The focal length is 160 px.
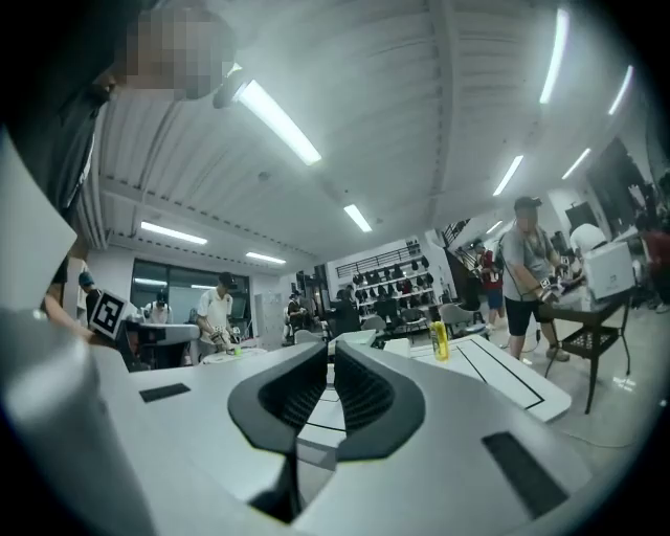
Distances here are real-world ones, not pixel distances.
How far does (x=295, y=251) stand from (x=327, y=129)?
11.067 ft

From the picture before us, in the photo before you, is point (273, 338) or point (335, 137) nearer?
point (335, 137)

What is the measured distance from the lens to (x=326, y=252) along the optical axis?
453.9 cm

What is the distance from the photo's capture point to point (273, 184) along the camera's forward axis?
2159 mm

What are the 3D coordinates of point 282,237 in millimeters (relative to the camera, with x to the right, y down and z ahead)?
(-1283, -704, 3671)

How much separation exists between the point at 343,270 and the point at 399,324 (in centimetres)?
197.1

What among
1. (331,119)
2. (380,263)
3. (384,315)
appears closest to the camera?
(331,119)

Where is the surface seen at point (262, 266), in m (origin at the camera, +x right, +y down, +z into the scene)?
(-2.273, 0.006, 4.659)

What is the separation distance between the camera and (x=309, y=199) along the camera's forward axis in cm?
264.0

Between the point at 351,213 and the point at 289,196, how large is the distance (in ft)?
3.559

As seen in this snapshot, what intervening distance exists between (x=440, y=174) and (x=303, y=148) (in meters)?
2.391

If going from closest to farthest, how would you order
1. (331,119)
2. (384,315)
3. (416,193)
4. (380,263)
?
1. (331,119)
2. (416,193)
3. (384,315)
4. (380,263)

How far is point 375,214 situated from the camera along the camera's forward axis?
3.395m

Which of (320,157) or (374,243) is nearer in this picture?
(320,157)

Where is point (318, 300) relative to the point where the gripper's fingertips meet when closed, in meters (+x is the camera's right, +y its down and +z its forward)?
(-0.465, 0.939, 4.321)

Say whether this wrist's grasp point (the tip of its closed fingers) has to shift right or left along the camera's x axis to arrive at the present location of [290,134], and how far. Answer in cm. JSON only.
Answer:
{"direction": "left", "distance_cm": 39.5}

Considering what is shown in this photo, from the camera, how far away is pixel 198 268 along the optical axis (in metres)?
3.727

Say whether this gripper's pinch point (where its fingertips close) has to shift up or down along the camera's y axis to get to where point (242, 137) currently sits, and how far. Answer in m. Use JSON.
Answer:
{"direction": "up", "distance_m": 1.509}

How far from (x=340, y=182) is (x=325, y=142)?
762 millimetres

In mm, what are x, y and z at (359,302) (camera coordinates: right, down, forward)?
(605, 895, 3861)

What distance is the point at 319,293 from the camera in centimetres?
448.3

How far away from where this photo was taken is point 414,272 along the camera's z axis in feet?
12.024

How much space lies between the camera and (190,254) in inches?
129.85

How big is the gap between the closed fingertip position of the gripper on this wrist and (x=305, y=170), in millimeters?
2135

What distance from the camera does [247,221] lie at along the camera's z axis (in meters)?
2.831

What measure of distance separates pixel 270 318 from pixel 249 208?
3.337 meters

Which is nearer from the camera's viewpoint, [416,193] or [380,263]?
[416,193]
